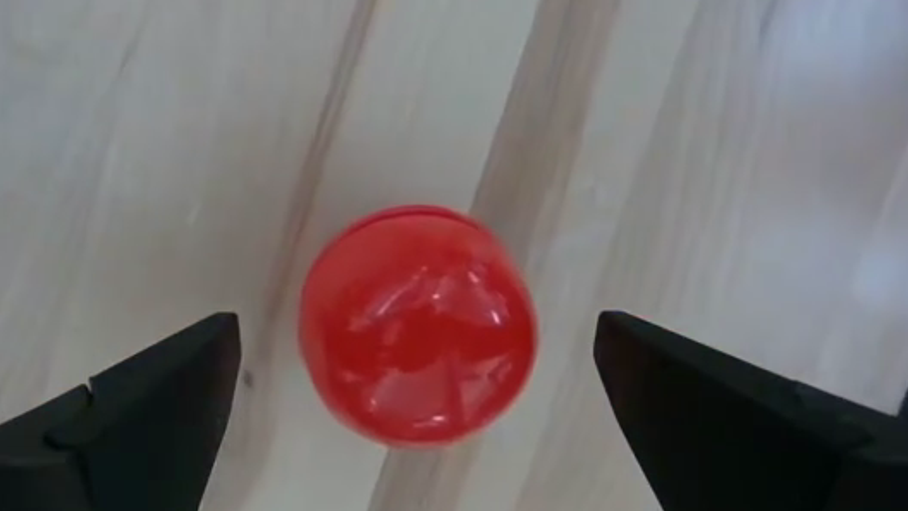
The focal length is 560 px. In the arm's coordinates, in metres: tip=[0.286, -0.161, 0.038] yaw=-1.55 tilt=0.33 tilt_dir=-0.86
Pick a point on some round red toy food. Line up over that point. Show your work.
Round red toy food: at (415, 307)
Going straight down, the gripper lands at: (419, 337)
Offset right in the image ≈ 0.000 m
Offset up in the image ≈ 0.006 m
Image right, in the arm's axes = (cos(yaw), sin(yaw)) = (cos(-1.55), sin(-1.55)) = (0.021, -1.000)
Image up, in the arm's axes = (-sin(yaw), cos(yaw)) = (1.000, 0.021)
Move = offset right × image right + offset up × image up = 0.000 × (0.021, -1.000) + 0.006 × (1.000, 0.021) = (0.006, 0.000) m
Goal = tip + move = (0.286, -0.161) + (0.006, 0.000) = (0.292, -0.161) m
Length of the move = √(0.006² + 0.000²) = 0.006 m
Lined up before the move (within 0.02 m)? 0.006 < 0.02, so yes
